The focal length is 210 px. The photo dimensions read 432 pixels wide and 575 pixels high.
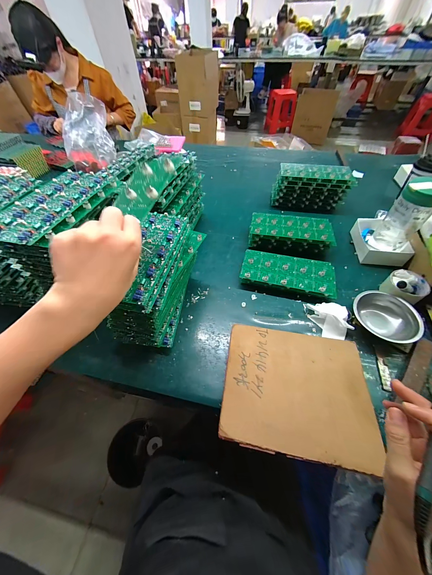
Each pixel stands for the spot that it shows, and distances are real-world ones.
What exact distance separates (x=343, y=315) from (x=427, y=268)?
243 mm

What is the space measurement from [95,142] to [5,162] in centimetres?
38.1

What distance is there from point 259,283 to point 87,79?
67.52 inches

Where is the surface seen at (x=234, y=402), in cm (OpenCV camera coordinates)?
(3.3, 20.7, 37.4)

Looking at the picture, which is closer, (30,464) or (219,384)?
(219,384)

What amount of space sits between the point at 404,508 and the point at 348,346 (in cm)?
25.4

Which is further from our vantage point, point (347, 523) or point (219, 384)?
point (347, 523)

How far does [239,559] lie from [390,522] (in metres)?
0.168

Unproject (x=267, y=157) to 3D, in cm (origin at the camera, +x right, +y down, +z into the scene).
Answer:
(28.0, -71.0, 113.5)

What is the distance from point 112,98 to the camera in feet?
4.470

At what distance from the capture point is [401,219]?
59.6cm

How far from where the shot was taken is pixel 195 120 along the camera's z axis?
2330mm

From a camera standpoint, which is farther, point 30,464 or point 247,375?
point 30,464

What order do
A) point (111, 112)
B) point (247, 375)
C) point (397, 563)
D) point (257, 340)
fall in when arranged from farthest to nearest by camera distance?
point (111, 112) > point (257, 340) > point (247, 375) > point (397, 563)

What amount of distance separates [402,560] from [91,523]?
1076 millimetres

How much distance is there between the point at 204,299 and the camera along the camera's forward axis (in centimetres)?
53.9

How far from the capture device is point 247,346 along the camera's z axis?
17.36 inches

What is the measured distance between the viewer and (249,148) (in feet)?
3.981

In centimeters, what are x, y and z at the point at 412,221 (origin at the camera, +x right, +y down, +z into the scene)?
(52.5, -17.6, 55.8)

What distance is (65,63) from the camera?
1199 millimetres

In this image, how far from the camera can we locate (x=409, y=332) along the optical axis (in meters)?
0.449

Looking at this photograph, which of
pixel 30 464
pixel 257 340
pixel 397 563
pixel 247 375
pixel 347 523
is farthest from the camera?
pixel 30 464

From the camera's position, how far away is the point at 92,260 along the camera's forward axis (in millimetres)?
186
